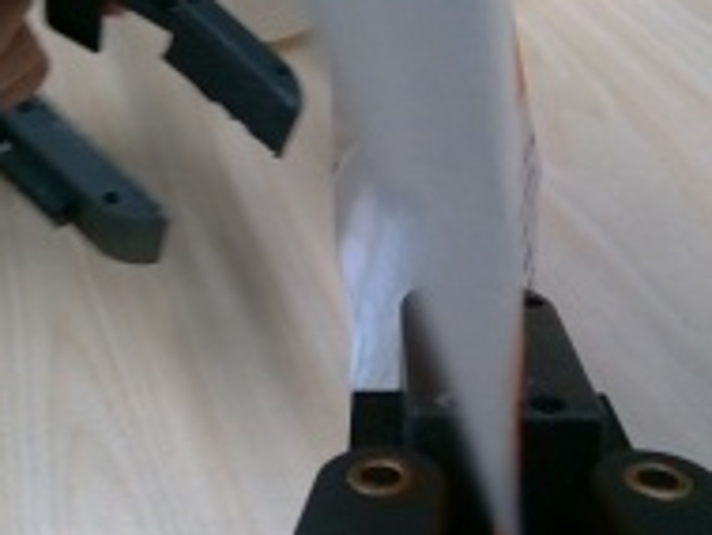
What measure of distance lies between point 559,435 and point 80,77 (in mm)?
323

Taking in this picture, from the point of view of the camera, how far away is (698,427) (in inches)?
7.72

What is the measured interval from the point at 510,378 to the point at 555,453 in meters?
0.01

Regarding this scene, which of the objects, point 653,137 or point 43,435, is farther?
point 653,137

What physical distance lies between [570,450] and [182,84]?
28.7 centimetres

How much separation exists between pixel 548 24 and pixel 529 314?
233 mm

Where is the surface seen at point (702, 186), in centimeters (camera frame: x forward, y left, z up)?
(24.2, -10.4, 2.4)

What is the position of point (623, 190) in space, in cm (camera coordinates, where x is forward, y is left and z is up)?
(24.8, -8.2, 2.4)

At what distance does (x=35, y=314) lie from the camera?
0.27 m

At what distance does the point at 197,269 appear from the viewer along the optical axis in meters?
0.27

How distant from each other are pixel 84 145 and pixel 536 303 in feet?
0.37

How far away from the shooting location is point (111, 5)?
25.7cm

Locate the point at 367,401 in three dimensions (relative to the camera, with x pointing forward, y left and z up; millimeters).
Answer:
(92, -1, -15)

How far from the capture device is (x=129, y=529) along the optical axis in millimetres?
213

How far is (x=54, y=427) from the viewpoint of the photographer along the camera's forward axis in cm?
23.9

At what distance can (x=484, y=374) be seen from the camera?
0.281 feet

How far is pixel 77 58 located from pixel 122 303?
0.491 feet

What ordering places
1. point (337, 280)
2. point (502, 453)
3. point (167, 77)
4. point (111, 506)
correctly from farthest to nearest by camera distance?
point (167, 77) → point (337, 280) → point (111, 506) → point (502, 453)

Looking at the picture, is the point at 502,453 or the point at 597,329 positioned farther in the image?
the point at 597,329

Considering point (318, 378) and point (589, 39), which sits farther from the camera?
point (589, 39)

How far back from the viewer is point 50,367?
0.25 m

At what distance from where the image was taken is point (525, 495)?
0.249 ft

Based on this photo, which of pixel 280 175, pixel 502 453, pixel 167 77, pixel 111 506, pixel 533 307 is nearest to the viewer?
pixel 502 453
